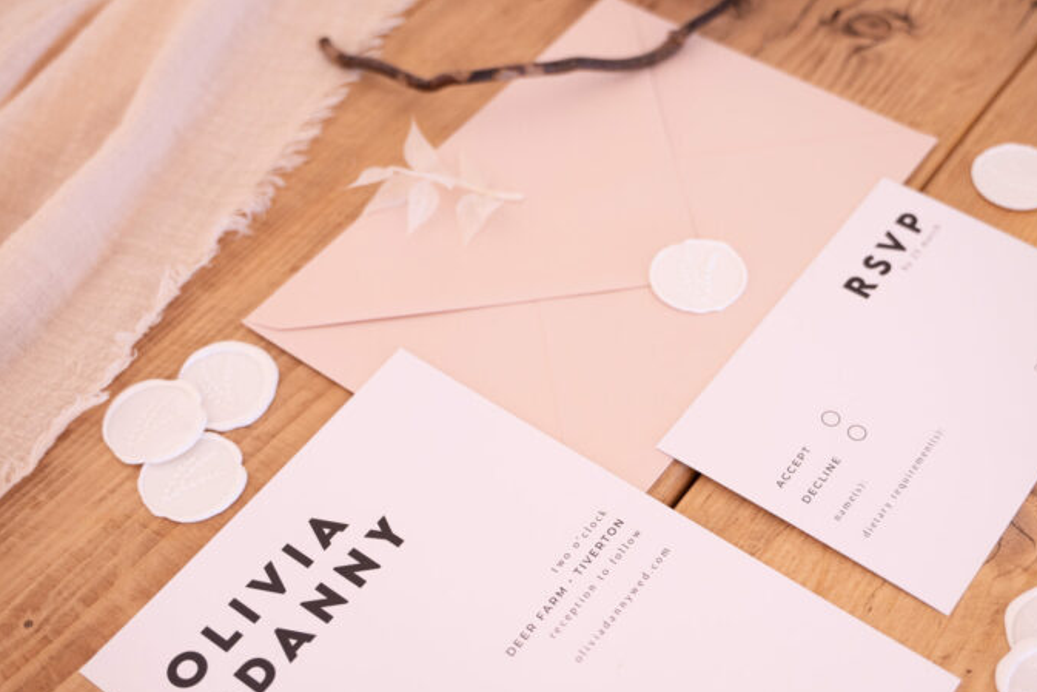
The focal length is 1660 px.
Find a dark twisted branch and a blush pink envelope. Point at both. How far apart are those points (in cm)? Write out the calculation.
Dark twisted branch: pixel (598, 60), depth ≈ 57.8 cm
Blush pink envelope: pixel (595, 236), depth ≈ 55.2 cm
Offset across the image ≈ 6.5 cm
Depth offset = 57.8 - 55.2 = 2.6 cm
Total distance = sqrt(offset across the image^2 + depth offset^2) = sqrt(6.5^2 + 2.6^2) = 7.0 cm
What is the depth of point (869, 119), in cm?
57.8
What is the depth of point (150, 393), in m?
0.53
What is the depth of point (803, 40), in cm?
60.1
